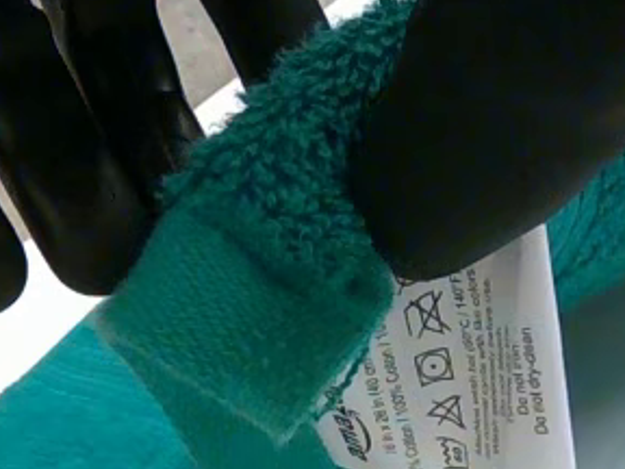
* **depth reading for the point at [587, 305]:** 26.2 cm.
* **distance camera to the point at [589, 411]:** 22.4 cm.
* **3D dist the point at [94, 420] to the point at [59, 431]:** 1.7 cm.
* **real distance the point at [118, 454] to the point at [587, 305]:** 17.0 cm.
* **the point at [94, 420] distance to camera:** 33.3 cm.
